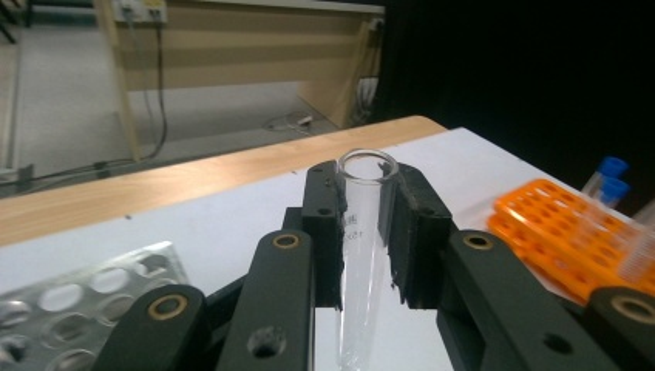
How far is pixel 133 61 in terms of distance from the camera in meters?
1.29

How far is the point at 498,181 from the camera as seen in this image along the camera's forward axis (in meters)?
0.52

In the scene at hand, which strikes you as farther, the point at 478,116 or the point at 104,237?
the point at 478,116

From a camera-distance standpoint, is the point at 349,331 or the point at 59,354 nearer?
the point at 349,331

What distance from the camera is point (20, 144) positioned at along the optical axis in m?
1.50

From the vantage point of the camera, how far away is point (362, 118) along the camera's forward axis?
2.05 m

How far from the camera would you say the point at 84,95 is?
6.427ft

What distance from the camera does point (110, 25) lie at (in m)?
1.20

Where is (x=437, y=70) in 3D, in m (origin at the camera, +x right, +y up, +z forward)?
(0.475, 0.494, 1.434)

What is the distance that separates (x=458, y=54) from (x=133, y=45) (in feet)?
4.13

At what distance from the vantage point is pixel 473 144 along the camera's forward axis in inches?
23.86

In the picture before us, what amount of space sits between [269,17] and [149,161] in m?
0.84

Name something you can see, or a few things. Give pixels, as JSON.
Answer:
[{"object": "clear uncapped glass test tube", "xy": [359, 258]}]

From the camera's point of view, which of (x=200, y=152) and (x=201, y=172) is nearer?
(x=201, y=172)

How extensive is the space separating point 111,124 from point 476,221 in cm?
189.8

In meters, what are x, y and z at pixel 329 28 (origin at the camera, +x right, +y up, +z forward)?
(0.013, 0.784, 1.671)

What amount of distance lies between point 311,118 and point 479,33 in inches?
43.63

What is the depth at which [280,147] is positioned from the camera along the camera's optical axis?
1.765ft
